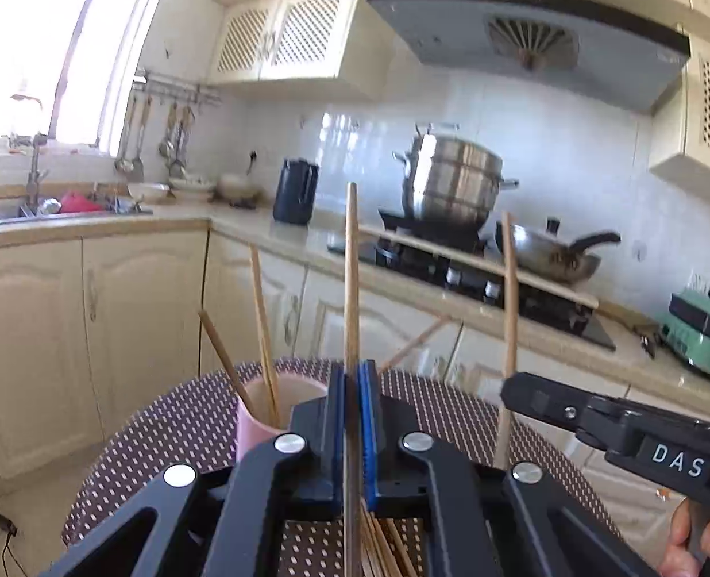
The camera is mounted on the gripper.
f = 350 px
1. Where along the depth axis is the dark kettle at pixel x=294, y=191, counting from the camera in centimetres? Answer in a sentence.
It's about 117.6cm away.
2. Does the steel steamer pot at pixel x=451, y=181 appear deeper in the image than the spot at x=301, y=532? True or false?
True.
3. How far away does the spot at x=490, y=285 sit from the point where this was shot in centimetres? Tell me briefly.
Around 77.1cm.
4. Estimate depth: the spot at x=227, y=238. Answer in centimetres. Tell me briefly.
Roughly 100.9cm from the viewpoint.
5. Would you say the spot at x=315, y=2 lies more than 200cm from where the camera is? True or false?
False.
